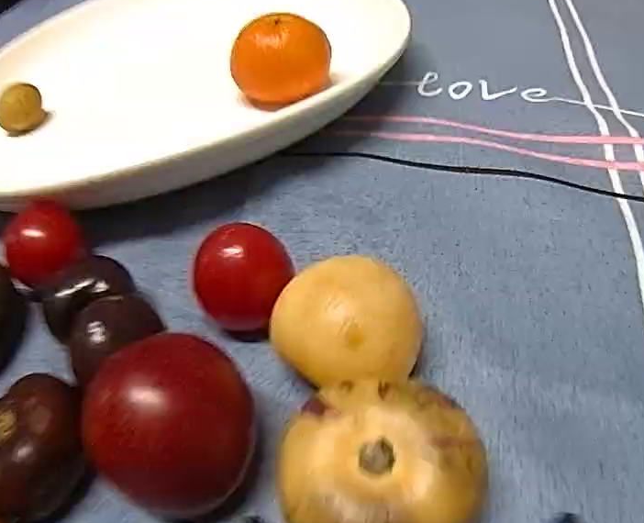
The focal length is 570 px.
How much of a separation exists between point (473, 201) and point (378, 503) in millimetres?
130

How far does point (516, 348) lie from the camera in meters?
0.153

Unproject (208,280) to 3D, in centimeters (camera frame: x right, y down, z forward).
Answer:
(-3.2, 0.4, 15.6)

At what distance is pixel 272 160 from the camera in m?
0.228

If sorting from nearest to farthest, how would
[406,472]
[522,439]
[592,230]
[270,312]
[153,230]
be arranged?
[406,472], [522,439], [270,312], [592,230], [153,230]

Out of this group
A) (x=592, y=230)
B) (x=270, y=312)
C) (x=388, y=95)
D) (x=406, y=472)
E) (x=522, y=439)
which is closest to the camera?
(x=406, y=472)

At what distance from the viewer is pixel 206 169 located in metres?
0.197

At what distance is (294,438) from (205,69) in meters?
0.239

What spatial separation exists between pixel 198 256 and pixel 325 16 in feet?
0.706

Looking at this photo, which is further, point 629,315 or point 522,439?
point 629,315

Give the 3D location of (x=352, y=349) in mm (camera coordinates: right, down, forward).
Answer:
(7, 20, 129)

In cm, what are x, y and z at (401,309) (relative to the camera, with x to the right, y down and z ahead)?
(1.9, 1.1, 13.4)

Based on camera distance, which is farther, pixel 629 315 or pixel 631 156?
pixel 631 156

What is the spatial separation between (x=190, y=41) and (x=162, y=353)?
0.868 feet

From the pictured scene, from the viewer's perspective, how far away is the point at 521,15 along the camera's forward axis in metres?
0.334

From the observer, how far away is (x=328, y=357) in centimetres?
13.1

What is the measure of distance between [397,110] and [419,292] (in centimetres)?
11.1

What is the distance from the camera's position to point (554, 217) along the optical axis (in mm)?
191

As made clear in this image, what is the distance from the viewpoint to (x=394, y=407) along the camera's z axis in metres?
0.110

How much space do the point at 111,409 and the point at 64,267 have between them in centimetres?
7.4

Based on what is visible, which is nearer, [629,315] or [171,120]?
[629,315]

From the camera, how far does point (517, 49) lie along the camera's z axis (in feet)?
0.968

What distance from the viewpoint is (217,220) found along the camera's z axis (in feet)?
0.674
